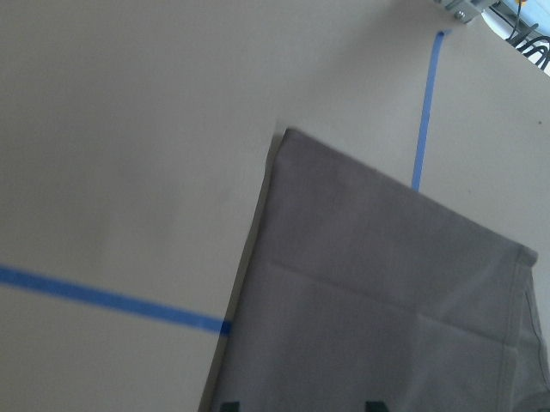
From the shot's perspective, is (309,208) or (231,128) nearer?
(231,128)

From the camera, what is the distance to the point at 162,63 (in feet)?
0.912

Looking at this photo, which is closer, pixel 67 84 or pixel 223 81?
pixel 67 84

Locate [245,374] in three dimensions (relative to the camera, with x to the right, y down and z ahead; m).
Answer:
(-0.020, 0.113, 0.271)

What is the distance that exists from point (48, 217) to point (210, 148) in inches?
4.37

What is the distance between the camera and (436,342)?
356mm

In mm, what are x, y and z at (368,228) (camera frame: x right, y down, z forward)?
(79, 17, 341)

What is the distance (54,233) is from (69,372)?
7.9 centimetres

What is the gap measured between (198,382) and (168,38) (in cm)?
23.6

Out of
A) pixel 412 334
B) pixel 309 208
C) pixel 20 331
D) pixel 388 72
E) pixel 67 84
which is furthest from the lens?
pixel 388 72

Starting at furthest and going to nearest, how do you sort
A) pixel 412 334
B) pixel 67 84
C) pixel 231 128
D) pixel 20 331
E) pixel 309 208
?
1. pixel 412 334
2. pixel 309 208
3. pixel 231 128
4. pixel 67 84
5. pixel 20 331

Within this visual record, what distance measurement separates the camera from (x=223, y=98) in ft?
0.968

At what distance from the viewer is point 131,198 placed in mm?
254

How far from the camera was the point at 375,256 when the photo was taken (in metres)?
0.339

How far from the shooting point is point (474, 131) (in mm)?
429

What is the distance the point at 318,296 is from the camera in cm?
30.7

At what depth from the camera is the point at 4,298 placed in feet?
0.707

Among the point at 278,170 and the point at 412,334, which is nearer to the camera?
the point at 278,170

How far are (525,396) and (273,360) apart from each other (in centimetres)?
28.8

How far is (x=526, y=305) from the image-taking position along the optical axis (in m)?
0.421

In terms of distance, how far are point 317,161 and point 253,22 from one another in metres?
0.122

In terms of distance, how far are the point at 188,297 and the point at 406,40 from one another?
0.326m

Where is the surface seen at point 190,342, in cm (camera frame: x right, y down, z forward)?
(-5.5, 8.7, 25.8)
